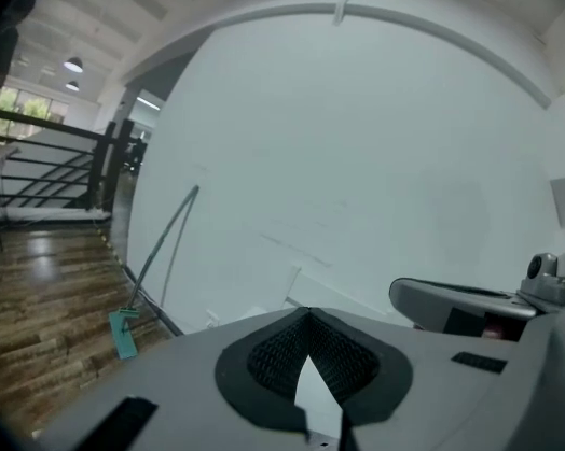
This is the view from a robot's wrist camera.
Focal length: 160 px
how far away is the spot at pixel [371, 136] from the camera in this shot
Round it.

around 0.43 metres

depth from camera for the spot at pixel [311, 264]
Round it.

around 0.51 metres

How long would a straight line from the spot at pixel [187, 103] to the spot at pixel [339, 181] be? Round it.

around 0.97 metres

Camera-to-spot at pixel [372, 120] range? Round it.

around 0.43 metres

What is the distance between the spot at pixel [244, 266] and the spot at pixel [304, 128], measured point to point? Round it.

around 0.55 metres

